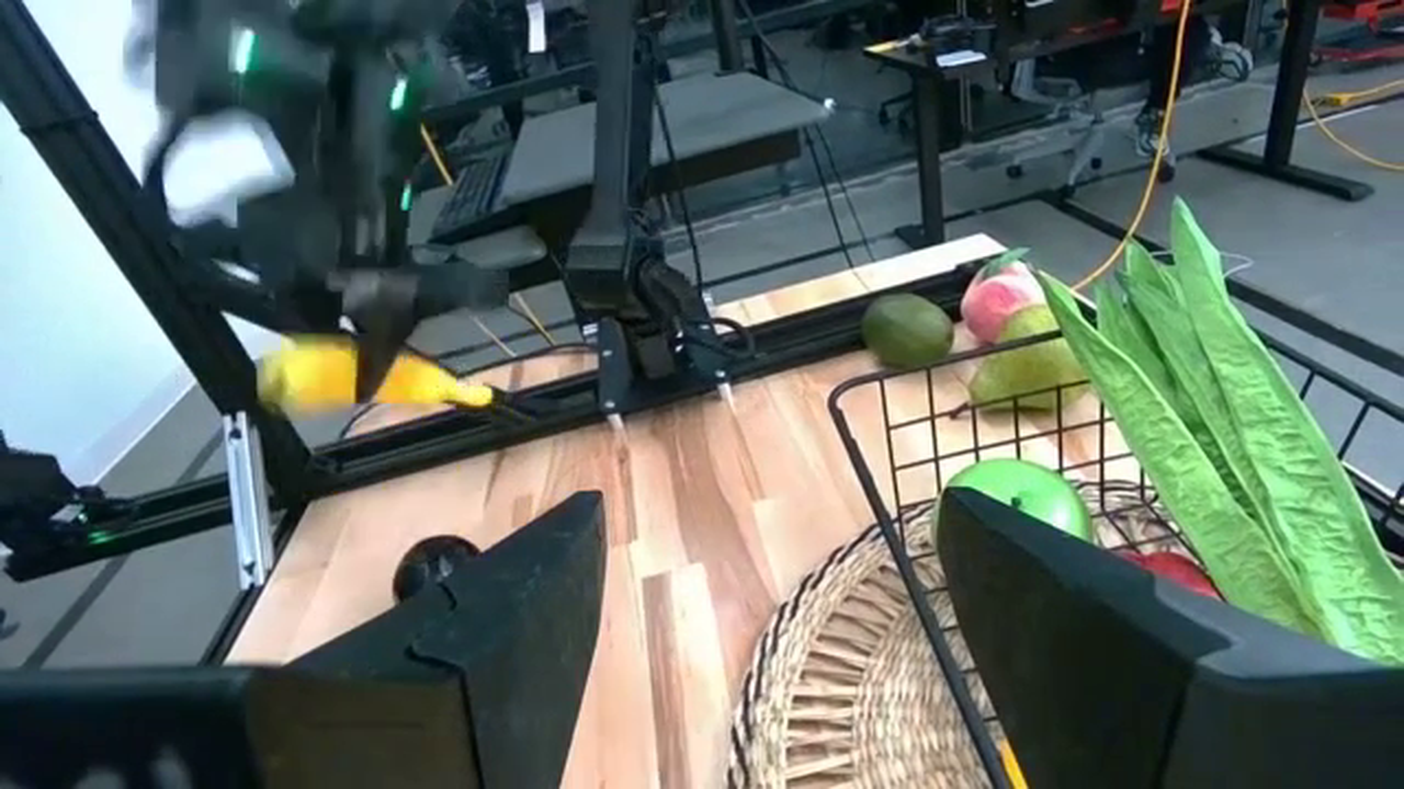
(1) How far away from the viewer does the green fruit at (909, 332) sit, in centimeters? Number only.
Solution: 60.8
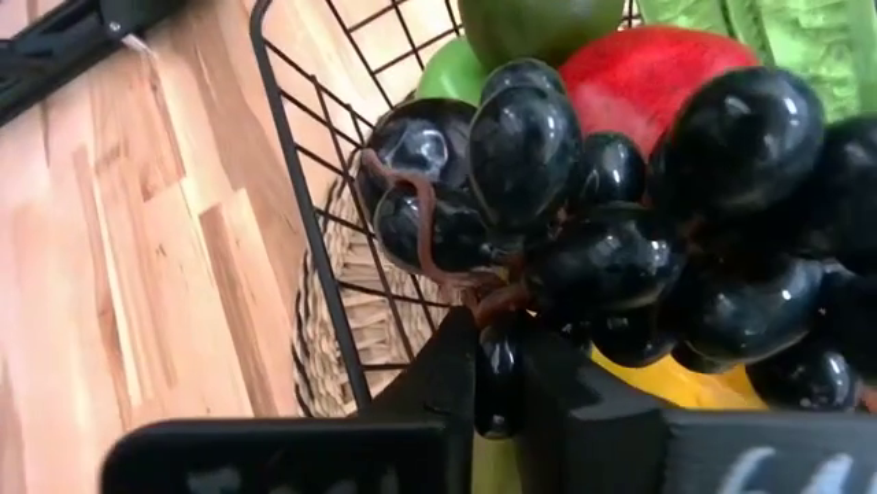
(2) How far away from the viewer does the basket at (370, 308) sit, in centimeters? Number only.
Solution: 27.3
